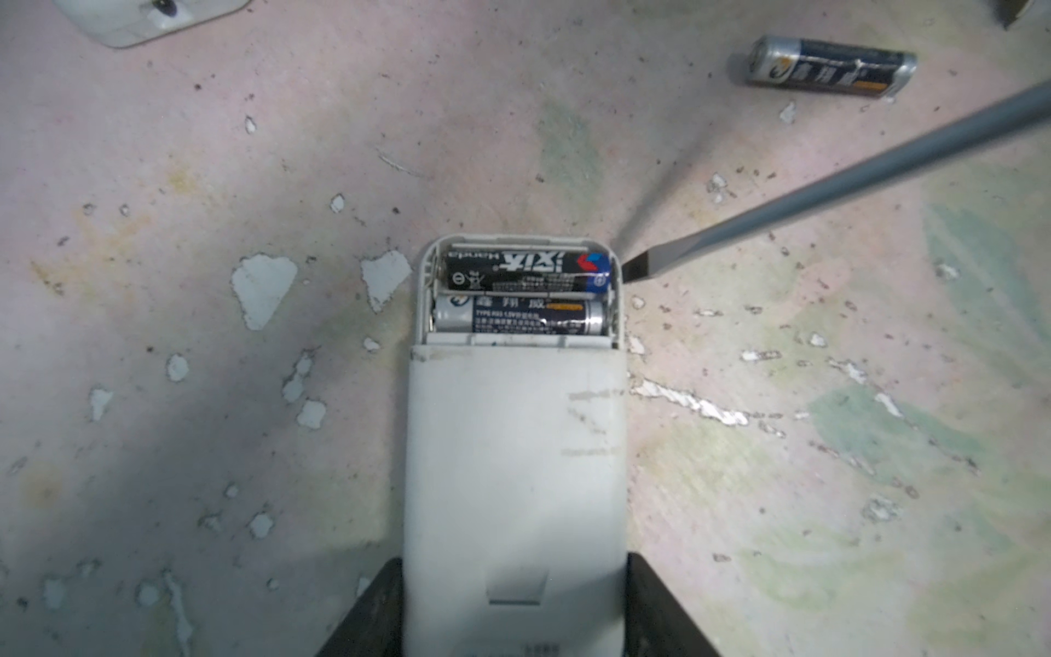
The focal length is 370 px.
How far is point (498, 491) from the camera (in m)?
0.085
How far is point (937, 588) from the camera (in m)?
0.100
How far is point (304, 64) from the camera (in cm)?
11.3
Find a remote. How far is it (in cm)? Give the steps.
Pixel: (515, 455)
Edges: (406, 445), (625, 446)
Size in the image = √((625 − 406)² + (446 − 445)²) = 219 px
Actual size ≈ 5.2 cm
Distance from the camera = focal length × actual size / size in the image = 370 × 5.2 / 219 = 8.8 cm
